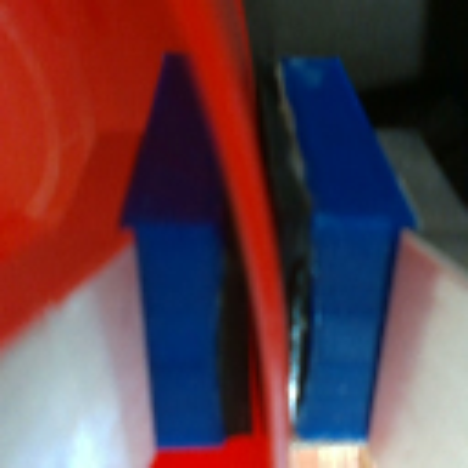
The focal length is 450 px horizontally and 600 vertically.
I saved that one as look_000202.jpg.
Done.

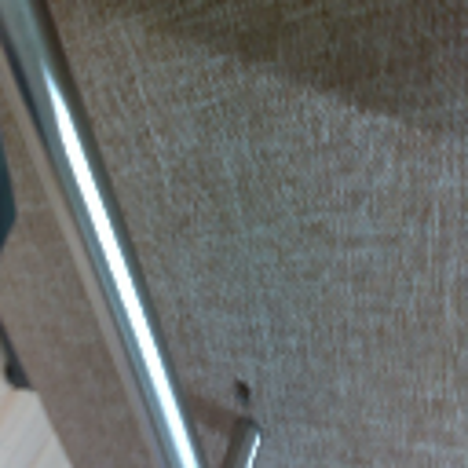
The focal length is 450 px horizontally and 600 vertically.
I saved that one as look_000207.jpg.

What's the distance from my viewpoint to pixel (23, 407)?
445mm.
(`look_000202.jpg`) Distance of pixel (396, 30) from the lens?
265mm.
